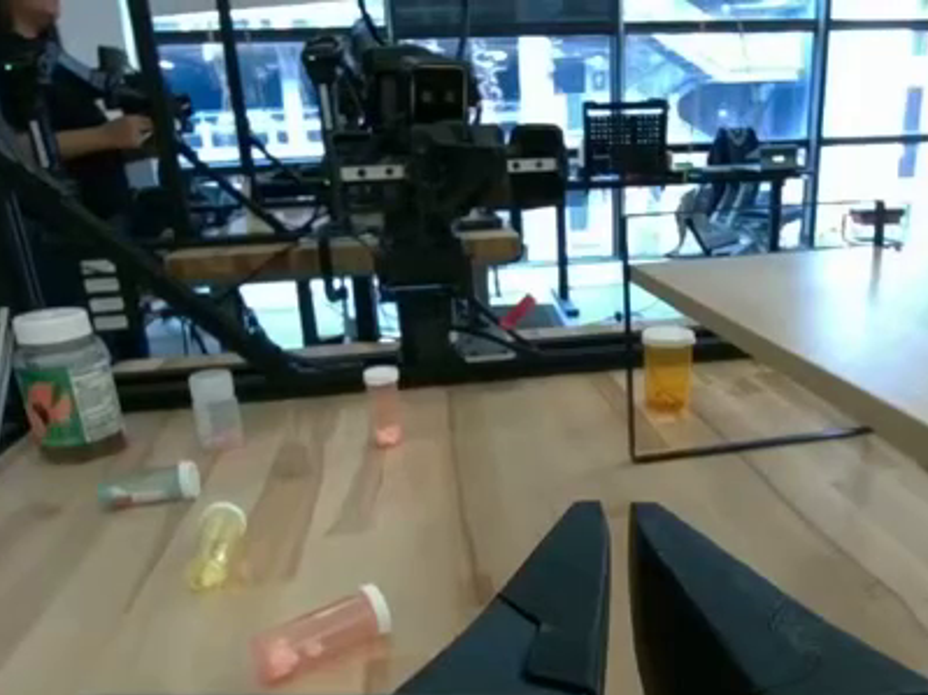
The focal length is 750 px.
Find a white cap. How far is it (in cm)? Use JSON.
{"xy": [54, 326], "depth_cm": 56.5}
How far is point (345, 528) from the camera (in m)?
0.481
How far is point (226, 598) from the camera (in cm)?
41.3
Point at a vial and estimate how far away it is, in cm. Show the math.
Pixel: (347, 624)
Edge pixels: (257, 666), (387, 604)
Size in the image = √((387 − 257)² + (666 − 604)²) = 144 px
True size ≈ 6.4 cm
Distance from the camera = focal length × true size / size in the image = 750 × 6.4 / 144 = 33.3 cm
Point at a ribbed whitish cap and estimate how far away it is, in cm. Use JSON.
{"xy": [664, 335], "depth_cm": 64.5}
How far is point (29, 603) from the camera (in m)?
0.411
